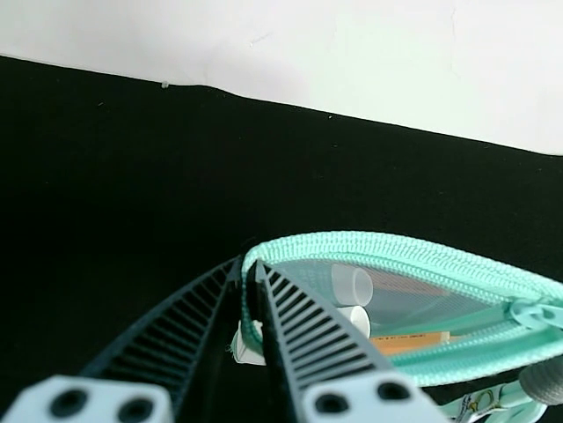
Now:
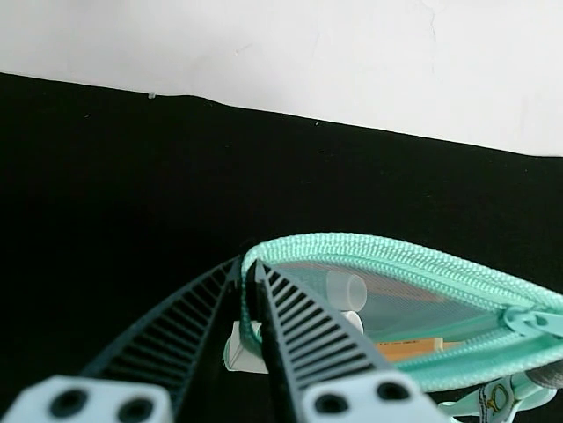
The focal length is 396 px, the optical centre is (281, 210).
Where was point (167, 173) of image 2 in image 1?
[179, 163]
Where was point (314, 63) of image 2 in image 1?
[329, 57]
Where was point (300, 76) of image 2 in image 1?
[314, 69]
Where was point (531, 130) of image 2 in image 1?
[545, 129]
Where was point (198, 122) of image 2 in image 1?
[211, 113]
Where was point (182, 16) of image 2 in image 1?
[198, 6]
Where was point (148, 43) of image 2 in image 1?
[163, 32]
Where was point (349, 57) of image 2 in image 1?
[364, 51]
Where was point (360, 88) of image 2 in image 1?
[374, 82]
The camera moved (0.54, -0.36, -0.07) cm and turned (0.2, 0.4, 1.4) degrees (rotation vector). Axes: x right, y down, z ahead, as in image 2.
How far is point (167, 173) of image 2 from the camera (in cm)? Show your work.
Match in image 1: (179, 163)
Lens distortion: small
Corrected for the turn = (179, 163) rotated by (-0.2, -0.4, -1.4) degrees = (175, 167)
Shift in x = 175 - 167 = 8 px, too small to triangulate
Depth ≈ 25.6 cm
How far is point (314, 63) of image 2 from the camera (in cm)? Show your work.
Match in image 1: (329, 57)
Lens distortion: small
Corrected for the turn = (329, 57) rotated by (-0.2, -0.4, -1.4) degrees = (322, 58)
Shift in x = 322 - 314 = 8 px, too small to triangulate
Depth ≈ 27.6 cm
